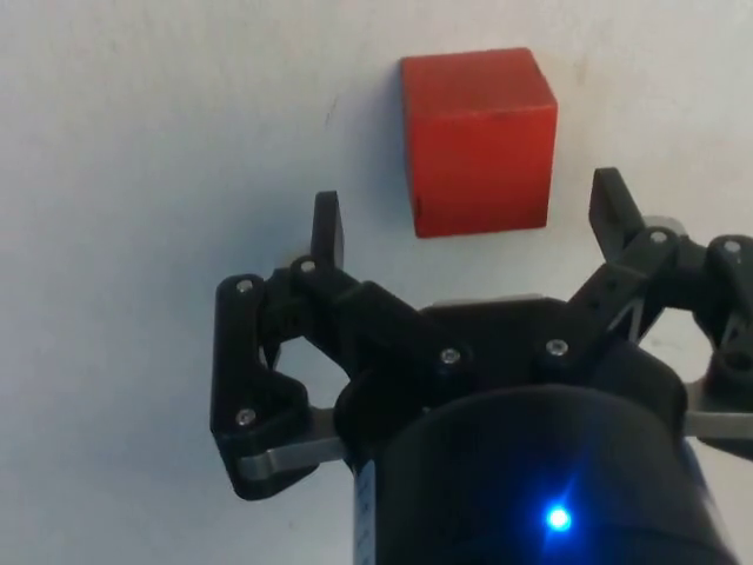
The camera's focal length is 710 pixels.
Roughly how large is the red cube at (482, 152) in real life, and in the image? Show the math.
Real size ≈ 6.8 cm
Edge pixels: (475, 51), (489, 231)
Size in pixels = √((489 - 475)² + (231 - 51)²) = 181 px
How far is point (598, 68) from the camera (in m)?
0.28
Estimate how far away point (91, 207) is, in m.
0.31
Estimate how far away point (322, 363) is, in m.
0.38
